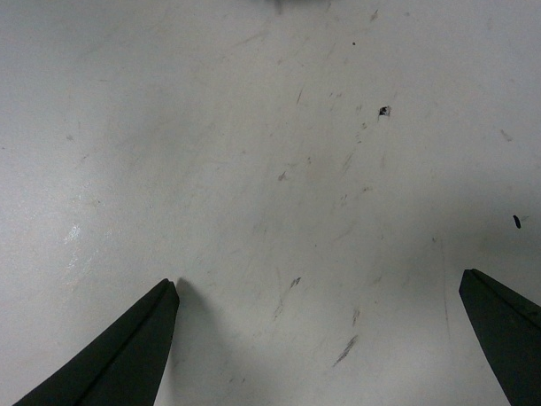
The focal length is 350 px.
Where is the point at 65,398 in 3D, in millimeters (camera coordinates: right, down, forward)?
(-36, 34, 61)

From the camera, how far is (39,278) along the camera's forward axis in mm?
99

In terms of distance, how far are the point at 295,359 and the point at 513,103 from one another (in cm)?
11.7

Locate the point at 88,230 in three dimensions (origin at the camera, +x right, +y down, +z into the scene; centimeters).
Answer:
(-5.2, 0.8, 10.1)

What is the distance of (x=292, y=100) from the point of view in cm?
11.4

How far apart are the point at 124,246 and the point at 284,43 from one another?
8.1 cm

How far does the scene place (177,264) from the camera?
0.336 feet

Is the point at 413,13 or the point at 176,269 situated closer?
the point at 176,269

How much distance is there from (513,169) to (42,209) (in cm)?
15.2

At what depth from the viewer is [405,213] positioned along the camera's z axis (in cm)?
11.4

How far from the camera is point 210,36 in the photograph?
0.363 ft

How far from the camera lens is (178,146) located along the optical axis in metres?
0.105

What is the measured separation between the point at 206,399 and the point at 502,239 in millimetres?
107

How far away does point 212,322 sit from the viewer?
10.2 cm

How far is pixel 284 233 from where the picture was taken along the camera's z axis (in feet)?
0.351

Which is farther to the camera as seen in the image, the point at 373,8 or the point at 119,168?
the point at 373,8

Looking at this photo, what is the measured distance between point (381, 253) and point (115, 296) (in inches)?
3.19

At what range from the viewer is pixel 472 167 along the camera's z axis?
119 millimetres

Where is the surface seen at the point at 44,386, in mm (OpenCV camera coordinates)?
(-41, 33, 64)

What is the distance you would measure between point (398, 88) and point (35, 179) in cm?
11.7
